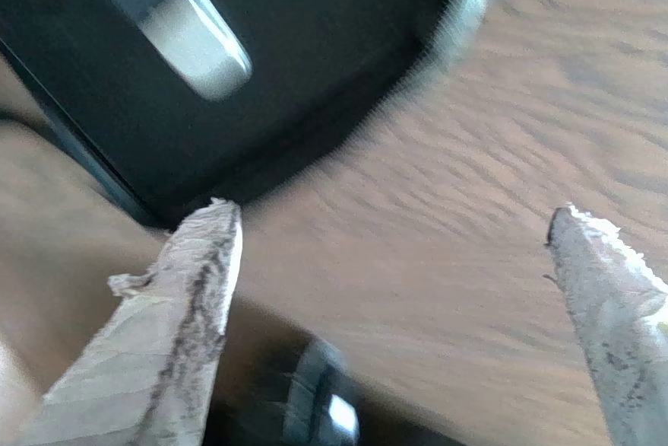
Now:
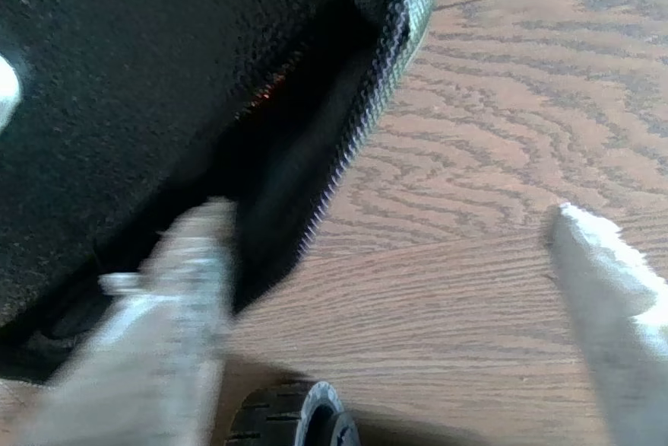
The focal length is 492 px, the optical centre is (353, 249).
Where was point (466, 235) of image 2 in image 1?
[462, 233]
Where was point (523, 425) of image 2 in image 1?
[486, 417]
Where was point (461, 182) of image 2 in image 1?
[465, 190]
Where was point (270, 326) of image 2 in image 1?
[295, 285]
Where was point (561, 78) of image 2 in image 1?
[546, 125]
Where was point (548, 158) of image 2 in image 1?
[531, 183]
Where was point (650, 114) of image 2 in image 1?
[608, 163]
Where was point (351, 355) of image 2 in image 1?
[354, 323]
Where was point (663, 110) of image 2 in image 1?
[617, 161]
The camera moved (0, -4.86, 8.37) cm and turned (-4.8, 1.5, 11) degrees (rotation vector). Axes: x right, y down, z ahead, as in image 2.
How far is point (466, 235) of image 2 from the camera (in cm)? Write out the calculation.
Same point in image 1: (462, 233)
Lens distortion: small
Corrected for the turn = (462, 233) rotated by (4.8, -1.5, -11) degrees = (440, 173)
Shift in y = 173 - 235 = -62 px
Pixels from centre = 173 - 249 = -76 px
Depth = (focal length × move down - pixels from centre × move ahead) / shift = (492 × (-4.86) - (-76) × 8.37) / (-62) = (-2391.12 - (-636.12)) / (-62) = -1755 / (-62) = 28.3 cm
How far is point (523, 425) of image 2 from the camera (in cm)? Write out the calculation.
Same point in image 1: (486, 417)
Lens distortion: small
Corrected for the turn = (486, 417) rotated by (4.8, -1.5, -11) degrees = (494, 345)
Shift in y = 345 - 425 = -80 px
Pixels from centre = 345 - 249 = 96 px
Depth = (focal length × move down - pixels from centre × move ahead) / shift = (492 × (-4.86) - 96 × 8.37) / (-80) = (-2391.12 - 803.52) / (-80) = -3194.64 / (-80) = 39.9 cm
